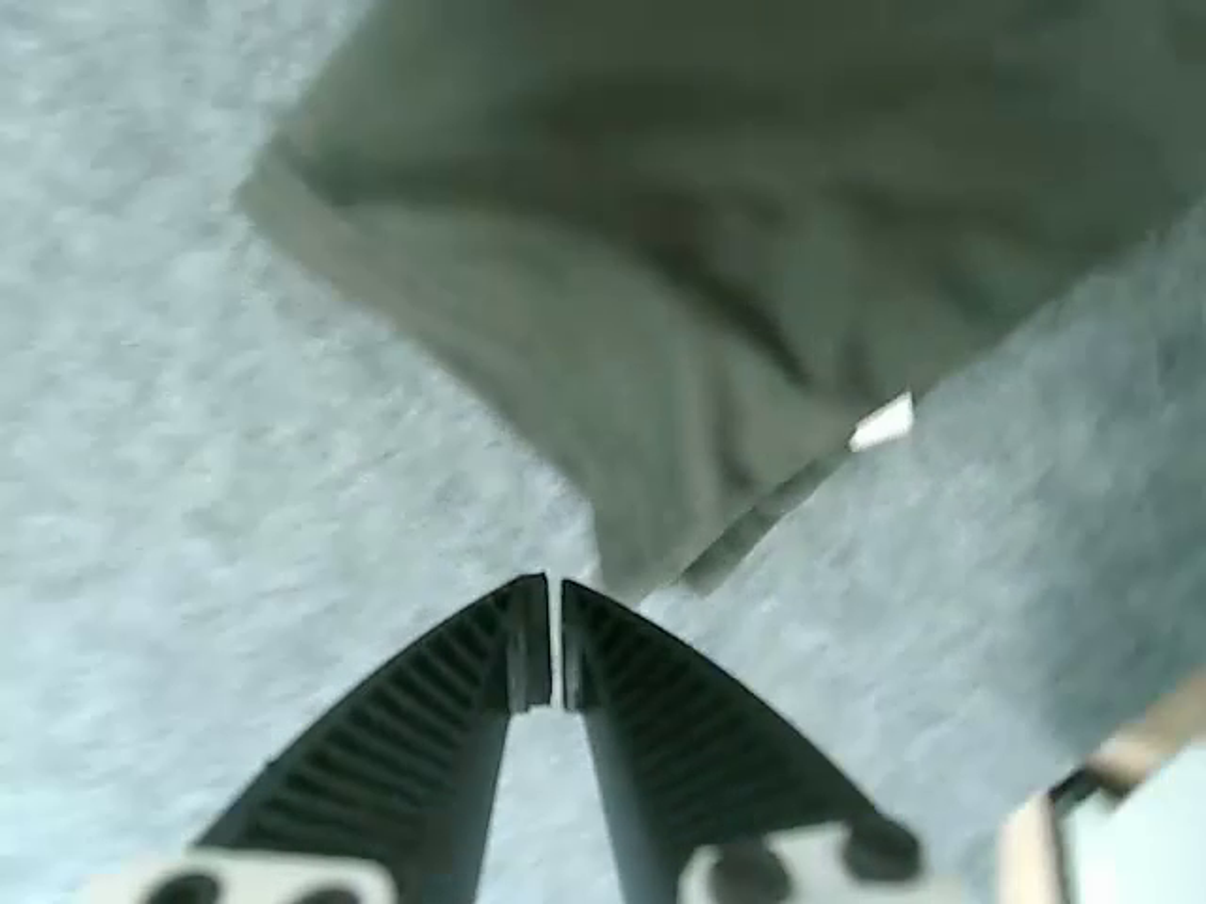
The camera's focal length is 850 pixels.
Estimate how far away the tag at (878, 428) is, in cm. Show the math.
Physical span ≈ 1.8 cm
Edge pixels: (848, 447), (913, 408)
Span in pixels = √((913 − 848)² + (447 − 408)²) = 76 px
Depth = focal length × physical span / span in pixels = 850 × 1.8 / 76 = 20.1 cm
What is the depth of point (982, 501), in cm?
21.4
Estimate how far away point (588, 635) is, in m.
0.122
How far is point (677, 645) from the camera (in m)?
0.115
